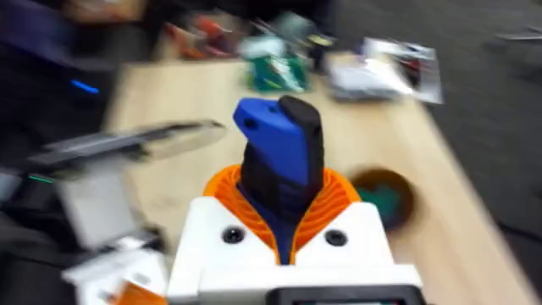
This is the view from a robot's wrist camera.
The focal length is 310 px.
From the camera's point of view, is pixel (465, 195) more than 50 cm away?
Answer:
yep
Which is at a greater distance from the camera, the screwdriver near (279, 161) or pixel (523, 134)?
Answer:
pixel (523, 134)
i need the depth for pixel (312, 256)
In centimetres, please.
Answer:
12.3
